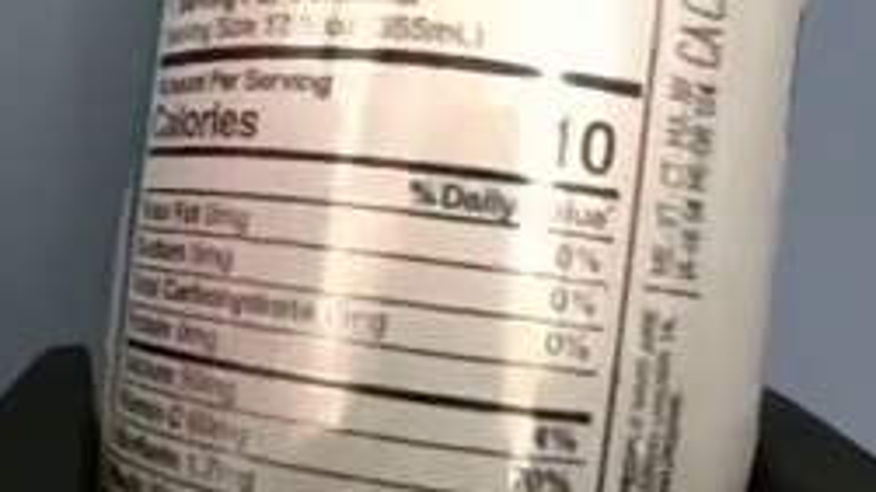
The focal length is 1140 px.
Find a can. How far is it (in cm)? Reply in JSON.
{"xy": [431, 385], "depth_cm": 6.9}
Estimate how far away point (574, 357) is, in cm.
7.0
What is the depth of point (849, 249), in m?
0.14
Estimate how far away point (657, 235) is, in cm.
7.2
